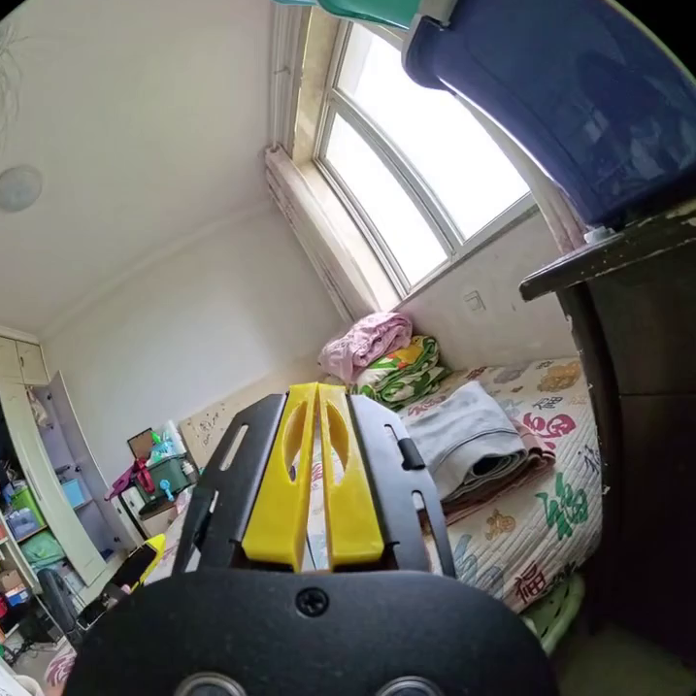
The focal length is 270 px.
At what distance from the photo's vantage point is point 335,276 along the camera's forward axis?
8.834 ft

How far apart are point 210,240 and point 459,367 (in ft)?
10.376

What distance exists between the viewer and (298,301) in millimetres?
3115

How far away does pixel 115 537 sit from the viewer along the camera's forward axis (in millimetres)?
2053

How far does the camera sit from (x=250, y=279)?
10.135 ft

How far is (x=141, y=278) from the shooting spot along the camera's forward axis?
2.858m

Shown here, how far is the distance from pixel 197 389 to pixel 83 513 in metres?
2.204

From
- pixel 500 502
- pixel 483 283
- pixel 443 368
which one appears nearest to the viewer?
pixel 500 502

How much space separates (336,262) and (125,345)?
103.33 inches

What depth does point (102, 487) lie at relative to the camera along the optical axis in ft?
7.025

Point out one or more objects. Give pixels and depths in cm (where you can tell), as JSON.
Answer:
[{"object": "folded gray garment", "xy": [466, 448]}, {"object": "green patterned bedding", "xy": [403, 367], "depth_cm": 185.3}]

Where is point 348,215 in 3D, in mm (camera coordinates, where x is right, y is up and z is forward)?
(30, 1273, 2546)

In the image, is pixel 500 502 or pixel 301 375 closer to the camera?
pixel 500 502

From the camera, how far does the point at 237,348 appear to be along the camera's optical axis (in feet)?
9.478

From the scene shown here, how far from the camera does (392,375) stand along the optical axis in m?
1.809

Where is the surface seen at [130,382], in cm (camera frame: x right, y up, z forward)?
(-251.7, -31.6, 256.9)

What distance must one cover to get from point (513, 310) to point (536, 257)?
0.996 feet

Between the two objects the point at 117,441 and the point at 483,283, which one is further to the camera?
the point at 117,441
